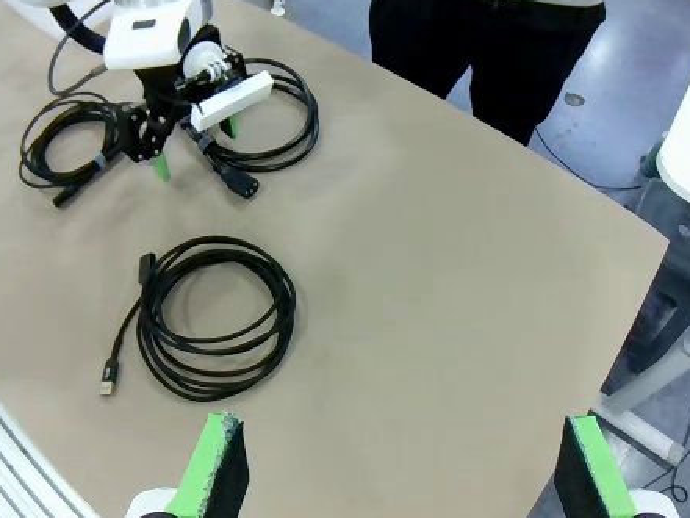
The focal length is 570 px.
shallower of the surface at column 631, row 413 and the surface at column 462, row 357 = the surface at column 462, row 357
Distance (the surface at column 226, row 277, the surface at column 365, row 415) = 19 centimetres
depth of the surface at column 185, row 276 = 55 centimetres
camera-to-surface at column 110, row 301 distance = 54 centimetres
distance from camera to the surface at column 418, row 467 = 46 centimetres
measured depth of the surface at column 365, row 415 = 49 centimetres
